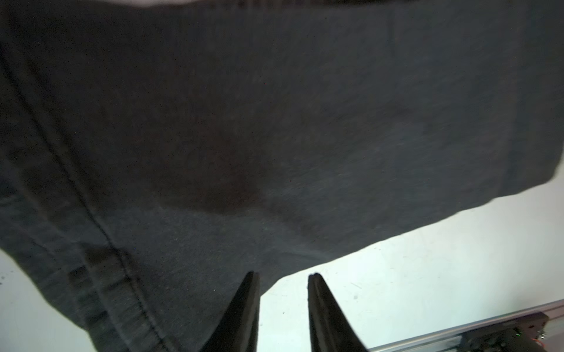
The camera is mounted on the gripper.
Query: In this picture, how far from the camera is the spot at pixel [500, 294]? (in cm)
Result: Approximately 32.6 cm.
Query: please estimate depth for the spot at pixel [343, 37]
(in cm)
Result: Approximately 12.5 cm.
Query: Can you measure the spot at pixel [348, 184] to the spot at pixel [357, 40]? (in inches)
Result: Approximately 3.6 in.
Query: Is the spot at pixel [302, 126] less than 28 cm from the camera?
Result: Yes.
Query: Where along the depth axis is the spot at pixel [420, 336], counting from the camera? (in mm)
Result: Approximately 308 mm.
